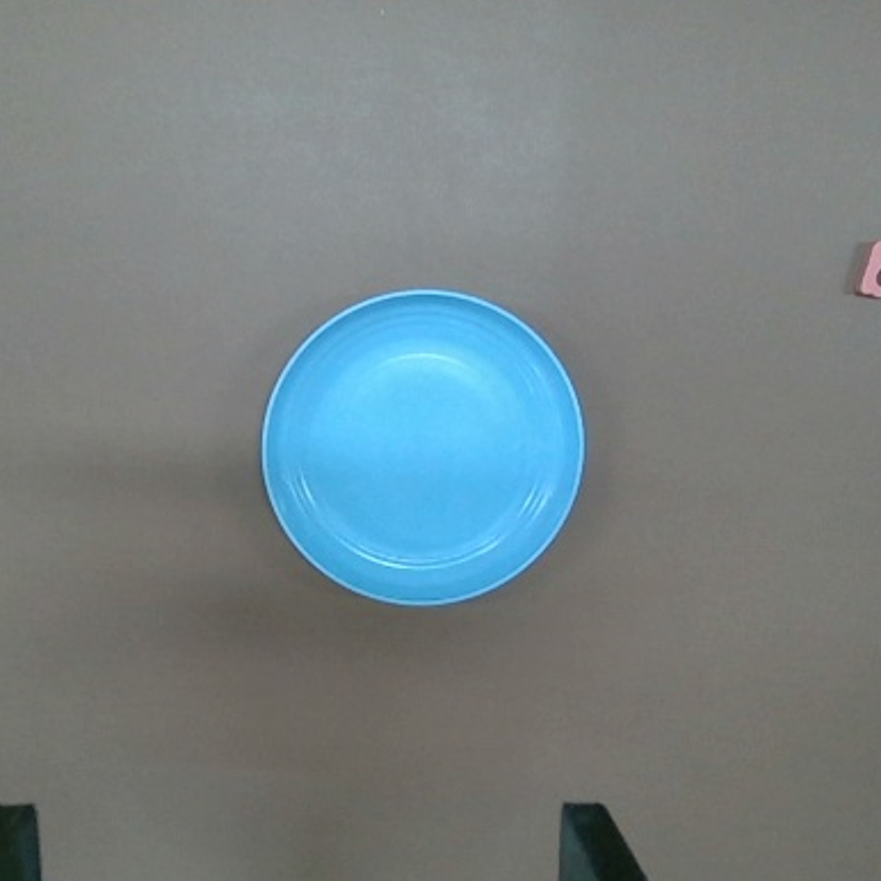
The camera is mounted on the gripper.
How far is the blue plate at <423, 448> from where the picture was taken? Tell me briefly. From where the picture was taken, the blue plate at <423, 448> is about 56.1 cm away.
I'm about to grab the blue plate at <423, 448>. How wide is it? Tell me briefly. The estimated width of the blue plate at <423, 448> is 19.9 cm.
